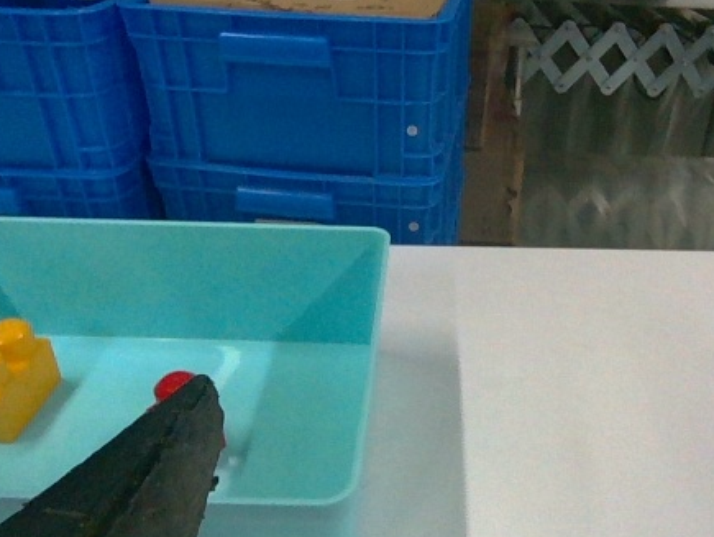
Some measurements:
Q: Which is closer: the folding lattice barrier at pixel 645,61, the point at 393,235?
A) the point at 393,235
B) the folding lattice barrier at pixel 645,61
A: A)
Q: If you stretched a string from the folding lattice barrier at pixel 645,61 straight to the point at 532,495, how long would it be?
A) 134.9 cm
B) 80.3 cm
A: A)
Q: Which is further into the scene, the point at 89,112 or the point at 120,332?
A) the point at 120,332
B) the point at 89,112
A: B)
